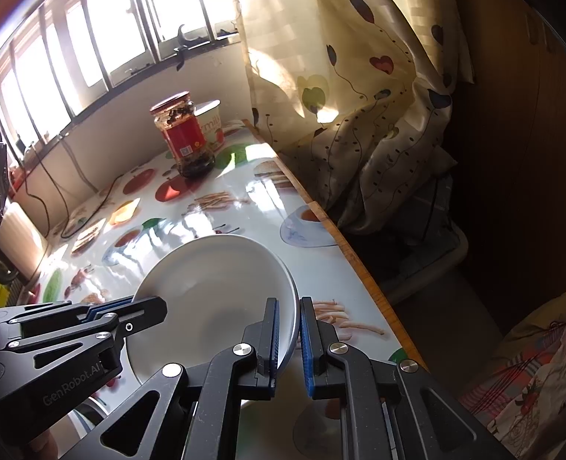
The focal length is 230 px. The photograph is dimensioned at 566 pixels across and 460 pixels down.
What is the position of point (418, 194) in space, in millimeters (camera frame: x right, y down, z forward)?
(313, -88, 459)

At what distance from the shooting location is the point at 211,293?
0.152 meters

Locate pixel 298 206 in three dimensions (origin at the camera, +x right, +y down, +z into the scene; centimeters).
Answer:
(1.6, -2.4, 24.0)

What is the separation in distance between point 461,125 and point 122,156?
3.269 ft

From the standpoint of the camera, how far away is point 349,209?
434 millimetres

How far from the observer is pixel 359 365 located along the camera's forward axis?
0.064 m

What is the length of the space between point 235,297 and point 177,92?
52.9cm

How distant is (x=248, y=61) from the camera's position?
0.375 m

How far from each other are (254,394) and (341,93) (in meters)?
0.432

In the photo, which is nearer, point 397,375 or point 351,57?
point 397,375

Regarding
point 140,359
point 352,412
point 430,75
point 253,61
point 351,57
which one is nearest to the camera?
point 352,412

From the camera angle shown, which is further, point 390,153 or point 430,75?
point 390,153

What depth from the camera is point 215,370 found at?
6.2 cm

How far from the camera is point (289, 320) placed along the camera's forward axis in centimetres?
10.7

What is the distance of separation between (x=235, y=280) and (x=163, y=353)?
0.074m

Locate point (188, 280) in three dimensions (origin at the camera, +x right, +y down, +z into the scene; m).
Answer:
(-0.067, 0.035, 0.150)

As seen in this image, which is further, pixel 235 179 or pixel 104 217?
pixel 104 217

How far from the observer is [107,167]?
474mm

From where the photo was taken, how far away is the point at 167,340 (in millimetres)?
131

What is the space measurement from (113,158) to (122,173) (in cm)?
5.4

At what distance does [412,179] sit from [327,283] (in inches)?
12.60

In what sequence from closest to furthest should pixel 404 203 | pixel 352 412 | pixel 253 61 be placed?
1. pixel 352 412
2. pixel 253 61
3. pixel 404 203

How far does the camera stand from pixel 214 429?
0.038 m
